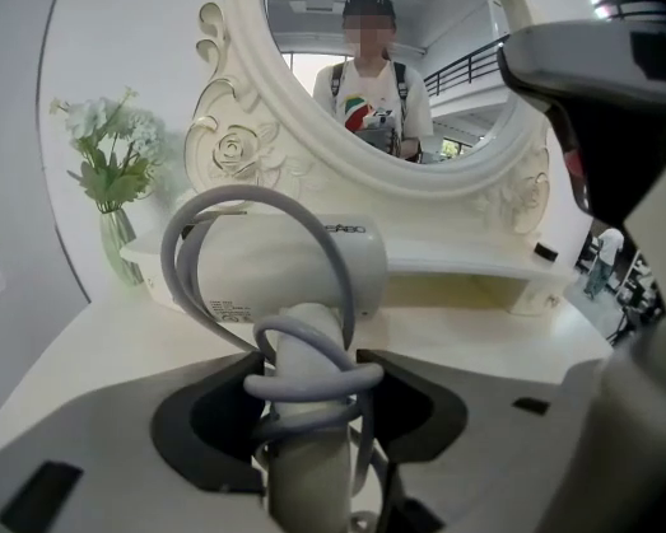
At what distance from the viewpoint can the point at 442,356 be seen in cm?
21.5

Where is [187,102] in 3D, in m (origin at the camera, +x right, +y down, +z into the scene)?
(-0.196, -0.229, 0.166)

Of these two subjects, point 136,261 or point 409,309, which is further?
point 409,309

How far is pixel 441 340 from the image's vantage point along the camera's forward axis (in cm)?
23.6

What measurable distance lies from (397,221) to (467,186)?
0.408 feet

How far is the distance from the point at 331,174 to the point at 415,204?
13.2 centimetres

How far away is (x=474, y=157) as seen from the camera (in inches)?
9.73

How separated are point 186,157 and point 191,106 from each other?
0.245ft

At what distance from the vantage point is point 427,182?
0.249 meters

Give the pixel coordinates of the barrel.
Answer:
(282, 266)

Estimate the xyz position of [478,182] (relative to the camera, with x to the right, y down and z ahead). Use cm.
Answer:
(22.8, -12.5, 24.9)

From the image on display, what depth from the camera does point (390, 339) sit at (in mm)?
232

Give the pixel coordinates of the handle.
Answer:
(306, 463)

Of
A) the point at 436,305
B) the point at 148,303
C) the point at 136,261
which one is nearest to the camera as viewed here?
the point at 136,261

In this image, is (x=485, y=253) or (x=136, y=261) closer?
(x=136, y=261)

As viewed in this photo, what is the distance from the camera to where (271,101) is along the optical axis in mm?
180

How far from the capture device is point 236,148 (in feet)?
0.651

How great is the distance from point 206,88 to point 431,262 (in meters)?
0.356

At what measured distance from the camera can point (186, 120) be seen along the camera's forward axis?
7.00 inches
